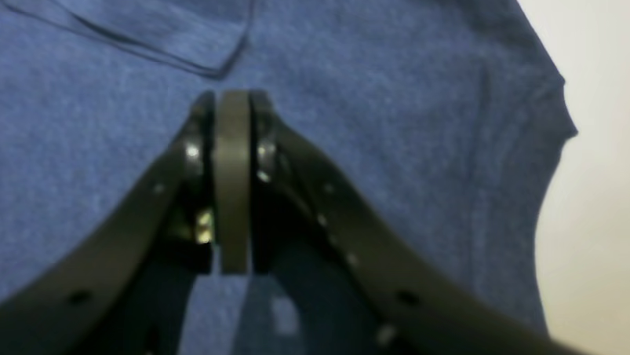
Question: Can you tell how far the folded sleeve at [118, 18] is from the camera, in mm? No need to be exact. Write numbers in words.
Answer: Two hundred five millimetres.

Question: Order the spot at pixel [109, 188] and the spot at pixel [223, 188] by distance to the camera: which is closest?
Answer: The spot at pixel [223, 188].

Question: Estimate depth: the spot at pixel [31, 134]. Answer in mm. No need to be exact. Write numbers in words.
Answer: Two hundred four millimetres.

